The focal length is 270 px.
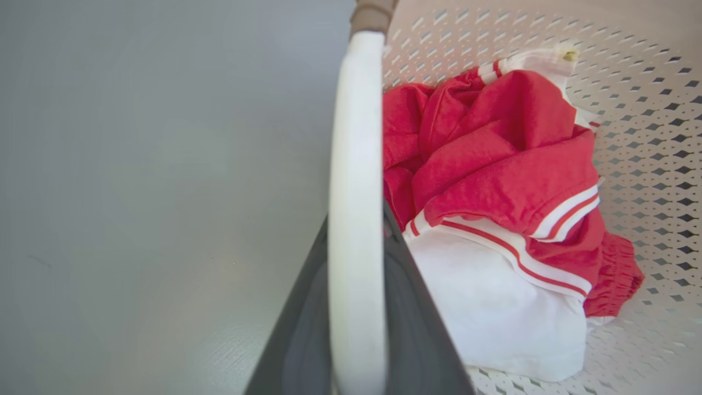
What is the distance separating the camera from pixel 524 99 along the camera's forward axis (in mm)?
155

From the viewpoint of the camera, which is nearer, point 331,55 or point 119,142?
point 119,142

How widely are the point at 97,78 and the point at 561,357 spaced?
0.348 m

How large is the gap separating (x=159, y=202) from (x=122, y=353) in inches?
4.16

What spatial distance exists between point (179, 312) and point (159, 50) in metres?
0.182

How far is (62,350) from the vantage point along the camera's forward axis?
0.526 feet

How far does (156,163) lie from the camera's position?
0.178m

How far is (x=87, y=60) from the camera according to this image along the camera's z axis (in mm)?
166

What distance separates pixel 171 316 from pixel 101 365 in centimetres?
5.4

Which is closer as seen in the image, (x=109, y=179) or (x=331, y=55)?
(x=109, y=179)

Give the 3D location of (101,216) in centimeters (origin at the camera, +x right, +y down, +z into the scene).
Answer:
(-16.3, 1.9, 16.8)

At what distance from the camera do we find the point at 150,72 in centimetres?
17.7

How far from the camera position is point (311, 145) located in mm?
206

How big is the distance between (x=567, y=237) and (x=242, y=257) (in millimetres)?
217

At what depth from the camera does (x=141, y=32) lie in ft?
0.574

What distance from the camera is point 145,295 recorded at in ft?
0.576

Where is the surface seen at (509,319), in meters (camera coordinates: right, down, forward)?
(0.101, 0.083, 0.165)

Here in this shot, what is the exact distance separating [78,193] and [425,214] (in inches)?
8.69

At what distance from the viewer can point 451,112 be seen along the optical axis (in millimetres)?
170

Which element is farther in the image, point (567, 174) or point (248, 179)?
point (248, 179)

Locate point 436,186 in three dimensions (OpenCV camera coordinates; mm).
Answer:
(53, -1, 162)
